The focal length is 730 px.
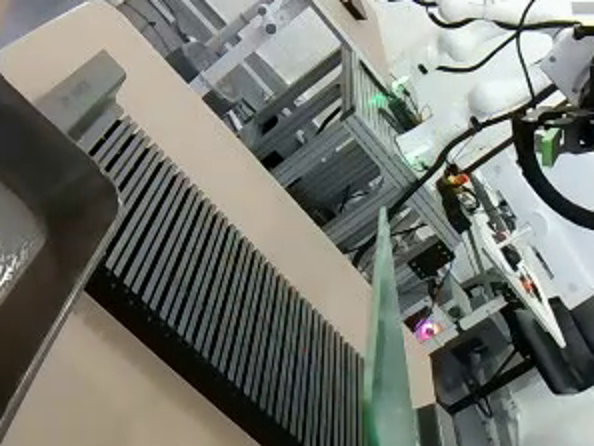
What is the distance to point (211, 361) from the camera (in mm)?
464

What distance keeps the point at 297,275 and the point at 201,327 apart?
9.00 inches

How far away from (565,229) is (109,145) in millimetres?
2147

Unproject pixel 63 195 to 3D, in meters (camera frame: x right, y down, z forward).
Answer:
(-0.103, -0.014, 0.309)

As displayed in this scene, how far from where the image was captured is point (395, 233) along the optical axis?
2.439 meters

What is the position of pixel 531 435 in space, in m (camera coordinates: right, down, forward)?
(1.288, 1.147, 3.721)

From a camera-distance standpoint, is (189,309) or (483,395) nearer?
(189,309)

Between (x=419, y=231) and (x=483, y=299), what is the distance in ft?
1.470

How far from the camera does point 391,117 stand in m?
2.604

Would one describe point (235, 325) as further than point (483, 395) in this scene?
No

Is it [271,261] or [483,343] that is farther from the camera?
[483,343]

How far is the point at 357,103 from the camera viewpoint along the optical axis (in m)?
2.293

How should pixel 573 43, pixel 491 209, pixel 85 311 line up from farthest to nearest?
pixel 491 209 > pixel 573 43 > pixel 85 311

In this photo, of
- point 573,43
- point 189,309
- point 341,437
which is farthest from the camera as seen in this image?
point 573,43

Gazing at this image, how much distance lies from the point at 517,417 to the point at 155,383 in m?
3.803

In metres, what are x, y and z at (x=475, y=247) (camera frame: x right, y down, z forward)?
(0.627, 0.077, 2.513)

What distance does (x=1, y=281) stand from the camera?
10.72 inches

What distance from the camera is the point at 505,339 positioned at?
3.589 metres

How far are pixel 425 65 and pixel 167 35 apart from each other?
51.72 inches

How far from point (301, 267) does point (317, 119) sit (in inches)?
79.17

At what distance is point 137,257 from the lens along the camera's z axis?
46.7cm

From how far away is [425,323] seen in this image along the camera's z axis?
9.104ft

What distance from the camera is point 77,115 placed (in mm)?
468
